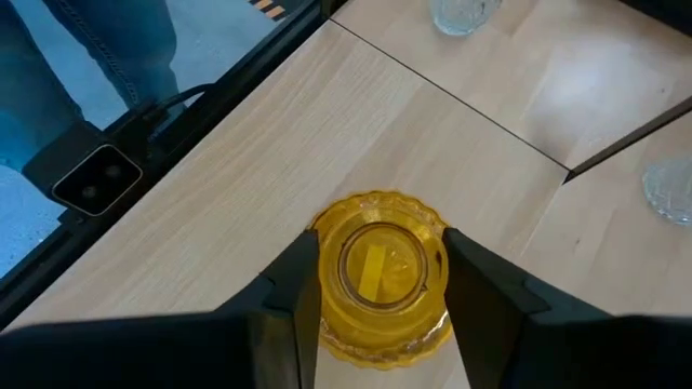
Weighing the ribbed amber vase at 381,276 against the point at 436,150 for camera distance, the nearer is the ribbed amber vase at 381,276.
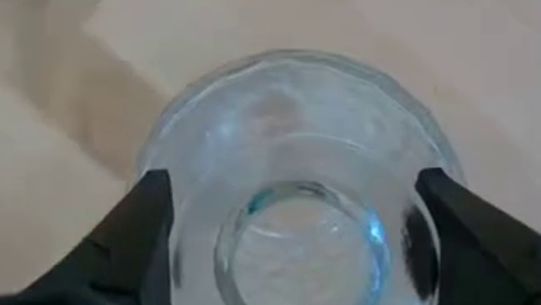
Weighing the point at 523,124 against the point at 262,265 for camera distance, the nearer is the point at 262,265.
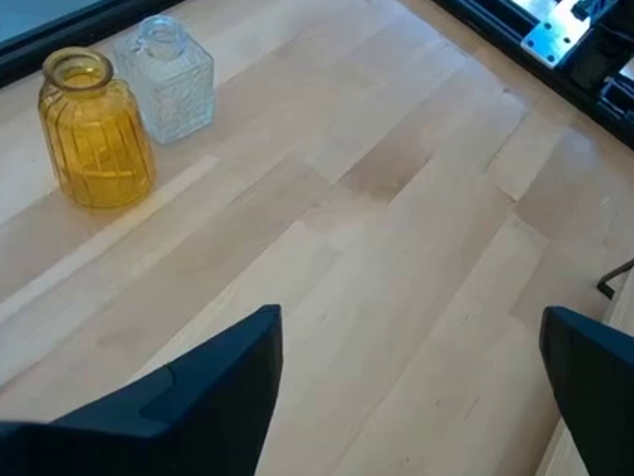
Weighing the yellow vase at 99,148 against the point at 170,209 for camera distance, the nearer is the yellow vase at 99,148.
